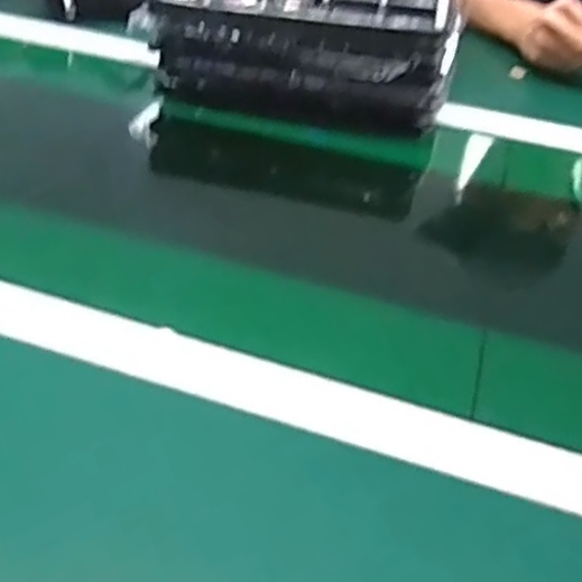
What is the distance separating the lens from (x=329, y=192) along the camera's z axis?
87.4 cm

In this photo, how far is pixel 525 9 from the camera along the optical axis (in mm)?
1001

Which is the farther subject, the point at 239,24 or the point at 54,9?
the point at 54,9

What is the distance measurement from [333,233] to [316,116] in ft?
1.65

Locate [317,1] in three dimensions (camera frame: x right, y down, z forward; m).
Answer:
(0.029, -0.306, 0.791)

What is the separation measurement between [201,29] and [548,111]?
1.497 feet

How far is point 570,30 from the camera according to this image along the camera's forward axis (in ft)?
2.94

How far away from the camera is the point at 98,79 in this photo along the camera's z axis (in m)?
1.12

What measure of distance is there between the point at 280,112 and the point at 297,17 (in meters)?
0.11

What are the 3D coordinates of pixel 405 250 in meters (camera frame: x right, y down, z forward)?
(0.185, -0.069, 1.279)

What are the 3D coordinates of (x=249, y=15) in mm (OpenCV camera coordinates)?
(-43, -284, 769)

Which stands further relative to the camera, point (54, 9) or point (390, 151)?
point (54, 9)

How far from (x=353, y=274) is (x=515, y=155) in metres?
0.54

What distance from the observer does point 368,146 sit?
32.56 inches

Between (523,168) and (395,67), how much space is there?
0.17 meters

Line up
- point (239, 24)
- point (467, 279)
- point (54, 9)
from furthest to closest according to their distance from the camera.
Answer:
point (467, 279) > point (54, 9) > point (239, 24)

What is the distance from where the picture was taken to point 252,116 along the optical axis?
84.0 cm

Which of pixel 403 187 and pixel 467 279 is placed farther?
pixel 467 279

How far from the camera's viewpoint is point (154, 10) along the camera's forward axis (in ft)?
2.62

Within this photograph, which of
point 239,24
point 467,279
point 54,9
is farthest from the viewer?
point 467,279

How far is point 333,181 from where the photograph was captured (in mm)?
864

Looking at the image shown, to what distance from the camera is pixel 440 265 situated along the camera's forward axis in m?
1.26

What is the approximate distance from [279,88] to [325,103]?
0.171 ft
